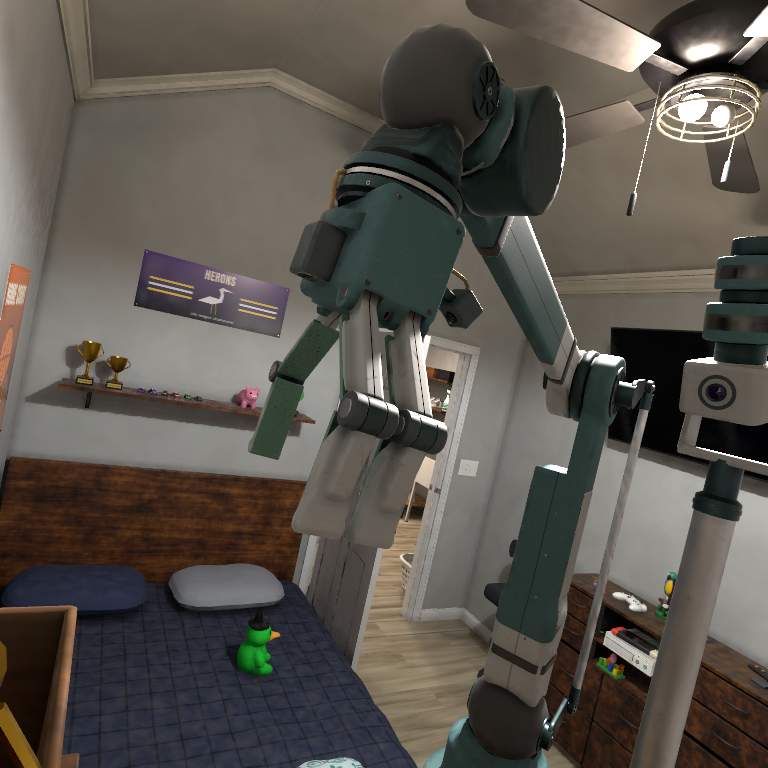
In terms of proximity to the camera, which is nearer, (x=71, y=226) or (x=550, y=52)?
(x=550, y=52)

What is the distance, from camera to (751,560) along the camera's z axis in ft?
8.011

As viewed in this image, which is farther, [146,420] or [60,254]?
[146,420]

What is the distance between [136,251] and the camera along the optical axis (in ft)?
8.804

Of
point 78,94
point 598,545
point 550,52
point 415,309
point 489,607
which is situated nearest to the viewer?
point 415,309

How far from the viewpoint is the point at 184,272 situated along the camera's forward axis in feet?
9.194

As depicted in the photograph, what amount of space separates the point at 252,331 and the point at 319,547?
1.464 m

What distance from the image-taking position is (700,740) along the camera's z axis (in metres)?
2.188

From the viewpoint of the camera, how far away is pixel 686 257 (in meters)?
2.843

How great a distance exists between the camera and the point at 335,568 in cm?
308.6

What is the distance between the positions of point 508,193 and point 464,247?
333.0cm

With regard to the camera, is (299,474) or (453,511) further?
(453,511)

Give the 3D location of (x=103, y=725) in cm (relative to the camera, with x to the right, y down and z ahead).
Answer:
(-98.2, 119.6, 181.2)

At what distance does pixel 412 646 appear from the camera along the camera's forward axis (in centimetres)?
351.6

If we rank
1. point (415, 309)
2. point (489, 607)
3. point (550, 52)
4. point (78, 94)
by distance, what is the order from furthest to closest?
point (489, 607) > point (78, 94) > point (550, 52) > point (415, 309)

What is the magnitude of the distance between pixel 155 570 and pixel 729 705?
111.28 inches

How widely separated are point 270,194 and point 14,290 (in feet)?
4.822

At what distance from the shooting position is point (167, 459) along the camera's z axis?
289.8 cm

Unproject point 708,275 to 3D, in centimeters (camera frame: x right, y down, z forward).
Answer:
(175.2, -58.6, 279.3)

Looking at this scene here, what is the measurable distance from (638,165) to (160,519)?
3.153m

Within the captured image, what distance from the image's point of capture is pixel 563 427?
3.536 m

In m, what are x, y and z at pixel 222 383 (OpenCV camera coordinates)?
(-0.930, -0.003, 2.980)

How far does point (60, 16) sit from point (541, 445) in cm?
338.1
